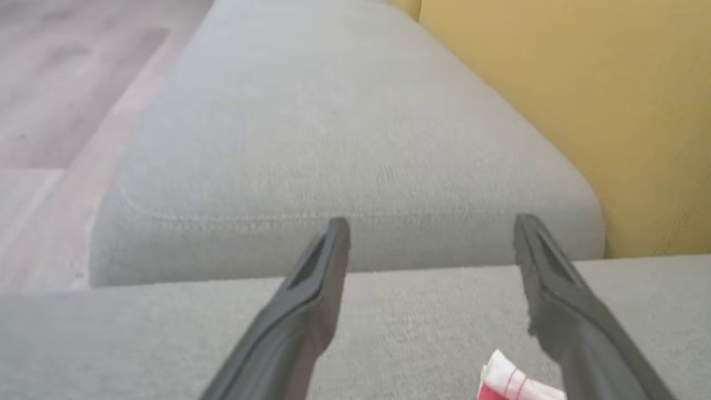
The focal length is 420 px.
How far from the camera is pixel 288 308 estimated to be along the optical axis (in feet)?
0.254

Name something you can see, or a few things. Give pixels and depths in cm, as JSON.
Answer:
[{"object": "yellow backrest", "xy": [651, 63], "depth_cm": 45.6}]

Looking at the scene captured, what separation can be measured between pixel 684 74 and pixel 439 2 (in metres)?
0.851

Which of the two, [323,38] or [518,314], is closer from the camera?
[518,314]

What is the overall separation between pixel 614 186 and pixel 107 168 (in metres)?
1.045

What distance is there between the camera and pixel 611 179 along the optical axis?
52.3 centimetres

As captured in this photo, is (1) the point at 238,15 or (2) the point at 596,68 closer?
(2) the point at 596,68

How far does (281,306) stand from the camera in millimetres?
79

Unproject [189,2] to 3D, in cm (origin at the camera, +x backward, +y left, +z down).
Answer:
(-248.2, 91.8, -110.5)

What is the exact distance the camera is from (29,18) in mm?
1892

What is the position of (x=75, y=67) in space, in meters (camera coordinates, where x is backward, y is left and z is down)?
(-1.509, 0.912, -0.438)

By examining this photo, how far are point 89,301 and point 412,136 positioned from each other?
13.39 inches

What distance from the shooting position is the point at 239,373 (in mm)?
67

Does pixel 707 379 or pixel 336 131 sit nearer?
pixel 707 379

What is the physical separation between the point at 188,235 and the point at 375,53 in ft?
1.598

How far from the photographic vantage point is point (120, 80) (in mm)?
1464

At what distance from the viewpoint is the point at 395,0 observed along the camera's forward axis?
152.1 centimetres

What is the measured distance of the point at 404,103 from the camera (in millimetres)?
558
